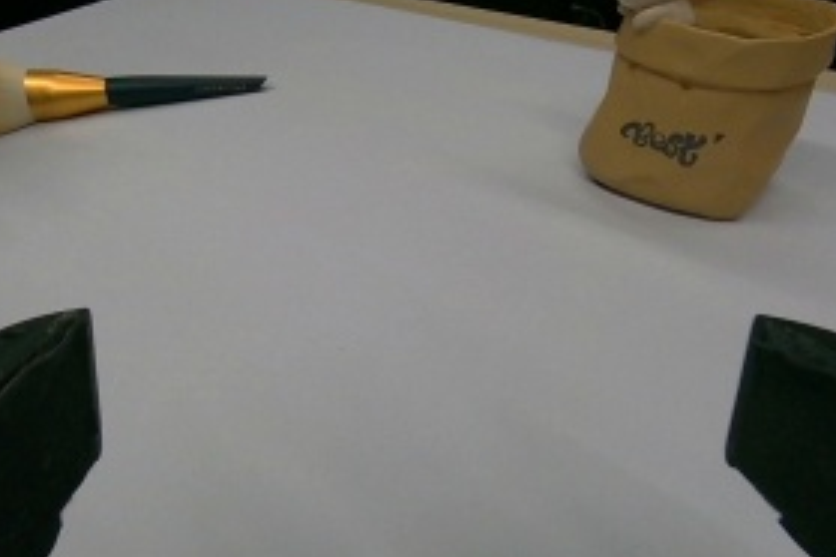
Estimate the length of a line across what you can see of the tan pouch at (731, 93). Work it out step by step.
Actual size ≈ 7.7 cm
Edge pixels: (614, 37), (798, 125)
Apparent size = √((798 − 614)² + (125 − 37)²) = 204 px
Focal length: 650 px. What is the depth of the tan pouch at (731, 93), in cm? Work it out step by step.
Depth = focal length × actual size ÷ apparent size = 650 × 7.7 ÷ 204 = 24.5 cm
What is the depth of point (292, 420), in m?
0.207
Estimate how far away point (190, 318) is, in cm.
25.0
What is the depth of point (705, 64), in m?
0.239
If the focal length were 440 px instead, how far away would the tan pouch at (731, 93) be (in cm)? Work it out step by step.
Depth = focal length × actual size ÷ apparent size = 440 × 7.7 ÷ 204 = 16.6 cm
